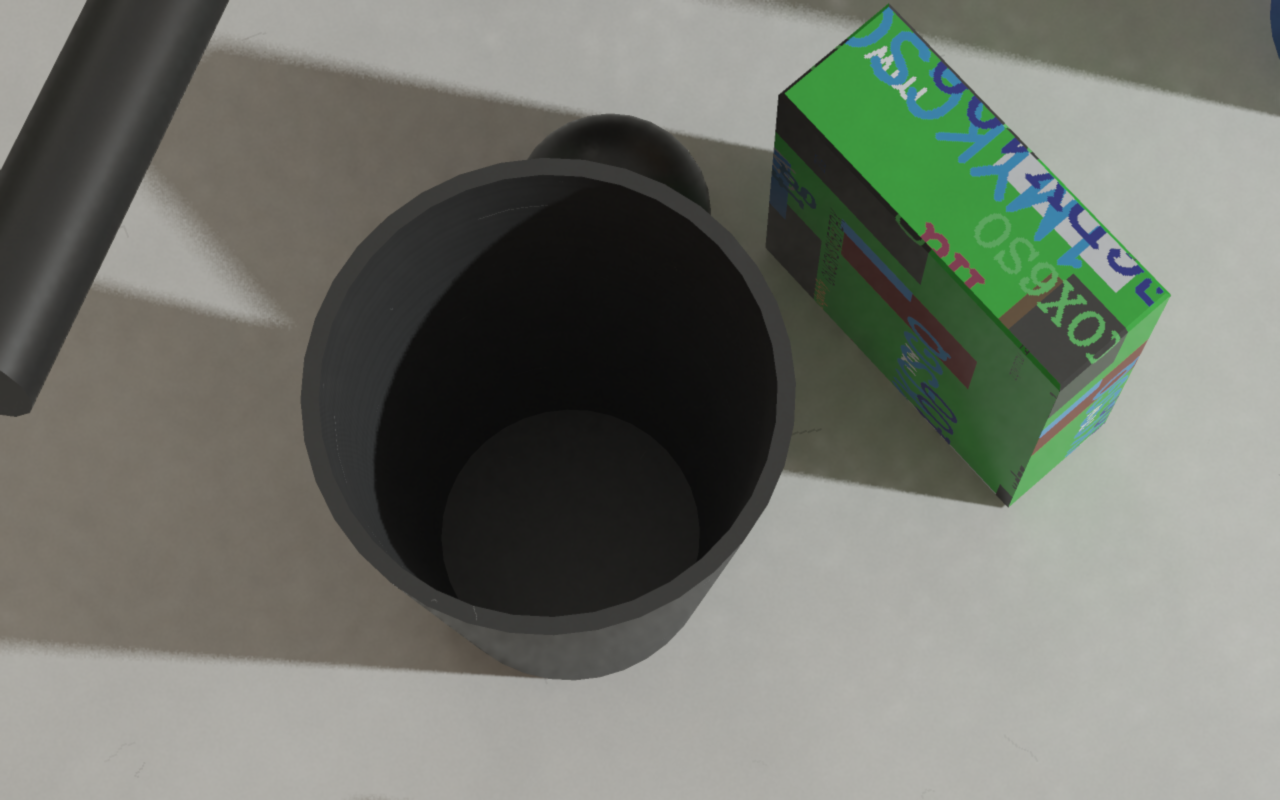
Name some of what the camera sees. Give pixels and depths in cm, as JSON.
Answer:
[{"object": "cup", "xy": [550, 409], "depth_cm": 60.5}]

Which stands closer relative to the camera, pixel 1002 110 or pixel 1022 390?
pixel 1022 390

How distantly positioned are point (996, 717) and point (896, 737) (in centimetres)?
2.0

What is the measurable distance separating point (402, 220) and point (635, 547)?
0.380ft

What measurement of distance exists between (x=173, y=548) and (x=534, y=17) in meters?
0.134

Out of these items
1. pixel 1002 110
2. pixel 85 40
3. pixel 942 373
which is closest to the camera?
pixel 85 40

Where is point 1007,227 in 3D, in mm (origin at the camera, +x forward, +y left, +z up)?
(528, -64, 30)

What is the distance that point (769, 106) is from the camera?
0.627 m

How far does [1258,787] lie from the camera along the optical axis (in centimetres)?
58.8

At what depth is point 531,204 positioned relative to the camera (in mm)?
519

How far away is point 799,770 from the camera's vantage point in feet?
1.937

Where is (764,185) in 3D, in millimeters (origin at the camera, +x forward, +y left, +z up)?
(623, -26, 44)

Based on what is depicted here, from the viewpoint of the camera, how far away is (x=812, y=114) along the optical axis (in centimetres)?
53.4

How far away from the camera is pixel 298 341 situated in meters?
0.615

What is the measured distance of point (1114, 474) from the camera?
605mm

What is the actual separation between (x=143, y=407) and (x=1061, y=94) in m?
0.199

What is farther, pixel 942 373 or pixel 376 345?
pixel 942 373

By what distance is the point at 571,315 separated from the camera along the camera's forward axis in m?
0.563
